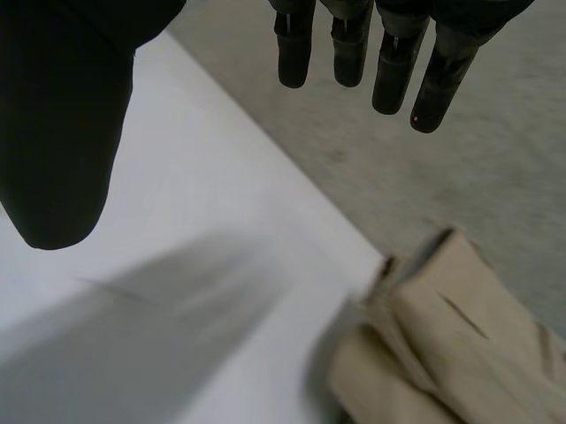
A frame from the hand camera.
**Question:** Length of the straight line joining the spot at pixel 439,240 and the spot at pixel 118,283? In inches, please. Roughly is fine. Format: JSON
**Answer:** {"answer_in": 10}

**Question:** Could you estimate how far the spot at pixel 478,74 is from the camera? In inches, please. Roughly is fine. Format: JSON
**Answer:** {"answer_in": 22}

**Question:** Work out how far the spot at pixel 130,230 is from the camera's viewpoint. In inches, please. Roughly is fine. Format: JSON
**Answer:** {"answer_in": 10}

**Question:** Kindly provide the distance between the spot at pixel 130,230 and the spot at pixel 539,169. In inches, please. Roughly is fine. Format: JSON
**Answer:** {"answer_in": 24}

